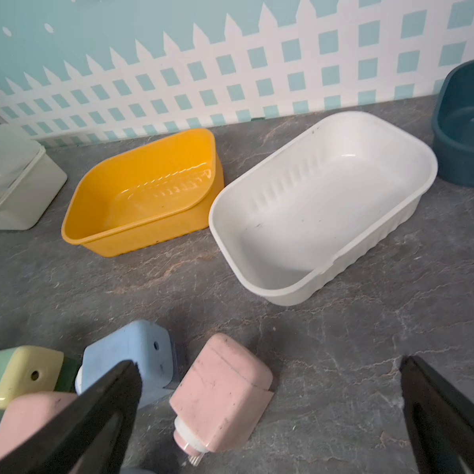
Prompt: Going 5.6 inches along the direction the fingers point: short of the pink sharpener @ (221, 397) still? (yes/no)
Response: no

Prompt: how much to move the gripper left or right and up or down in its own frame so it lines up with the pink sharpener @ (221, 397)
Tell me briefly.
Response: Go 3.6 centimetres to the left and 10.9 centimetres down.

